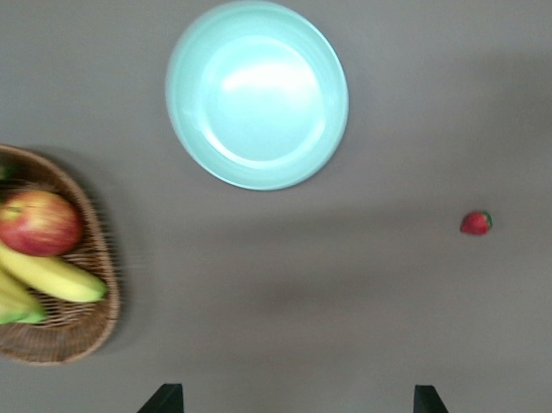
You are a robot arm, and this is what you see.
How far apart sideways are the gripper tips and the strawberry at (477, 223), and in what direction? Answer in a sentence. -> Measured sideways from the fingers, the position of the strawberry at (477, 223) is 7.9 in to the right.
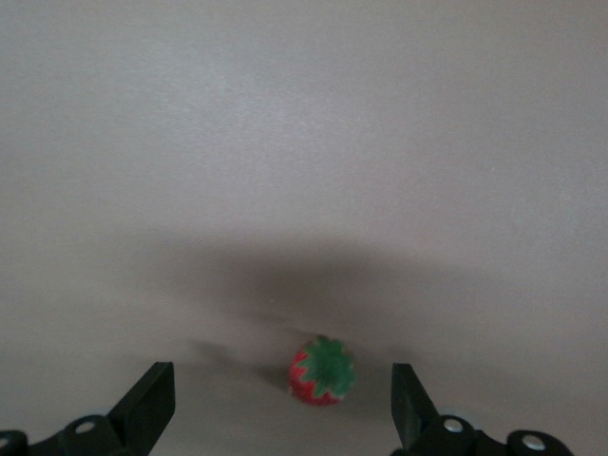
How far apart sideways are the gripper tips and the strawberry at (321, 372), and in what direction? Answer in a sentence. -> Measured sideways from the fingers, the position of the strawberry at (321, 372) is 0.7 in to the right.
